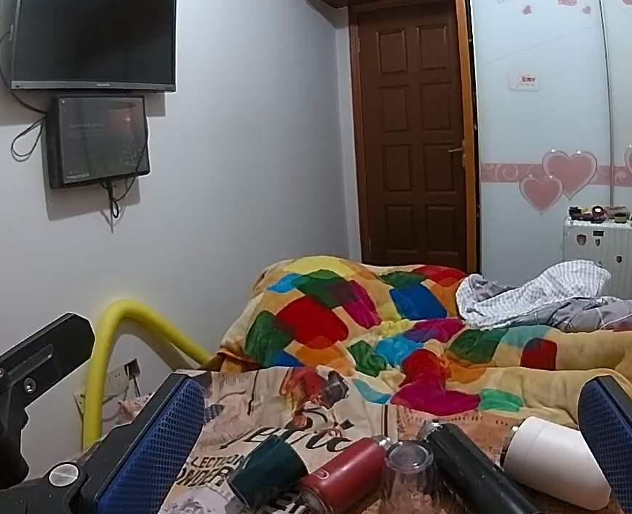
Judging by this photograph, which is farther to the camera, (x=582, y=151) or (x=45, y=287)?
(x=582, y=151)

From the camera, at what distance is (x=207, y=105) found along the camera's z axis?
75.75 inches

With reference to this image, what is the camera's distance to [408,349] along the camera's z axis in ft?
3.401

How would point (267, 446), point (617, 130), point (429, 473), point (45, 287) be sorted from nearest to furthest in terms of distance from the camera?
point (429, 473) → point (267, 446) → point (45, 287) → point (617, 130)

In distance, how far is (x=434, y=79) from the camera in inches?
108.94

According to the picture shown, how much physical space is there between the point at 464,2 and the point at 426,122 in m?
0.990

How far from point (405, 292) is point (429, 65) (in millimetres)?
2106

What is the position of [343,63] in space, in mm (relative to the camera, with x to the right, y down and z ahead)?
(162, -1397, 3031)

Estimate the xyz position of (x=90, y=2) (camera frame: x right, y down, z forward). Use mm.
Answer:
(-808, -845, 1206)

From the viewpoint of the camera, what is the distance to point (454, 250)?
9.731 feet

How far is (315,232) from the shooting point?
2.884m

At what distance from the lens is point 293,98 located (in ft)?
8.442

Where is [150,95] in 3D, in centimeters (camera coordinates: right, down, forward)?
(-67.4, -62.6, 161.7)

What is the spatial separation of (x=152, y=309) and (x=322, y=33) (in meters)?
2.174

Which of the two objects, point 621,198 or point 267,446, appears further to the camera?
point 621,198

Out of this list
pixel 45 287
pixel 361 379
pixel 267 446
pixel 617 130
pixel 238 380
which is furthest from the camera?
pixel 617 130

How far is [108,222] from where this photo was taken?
1493 millimetres

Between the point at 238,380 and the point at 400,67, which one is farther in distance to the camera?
the point at 400,67

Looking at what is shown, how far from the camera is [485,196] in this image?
2213 mm

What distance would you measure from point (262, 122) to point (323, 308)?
1495mm

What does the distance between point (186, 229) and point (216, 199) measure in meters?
0.236

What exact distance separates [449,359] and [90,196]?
4.135 feet

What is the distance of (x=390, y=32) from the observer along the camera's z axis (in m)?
2.837
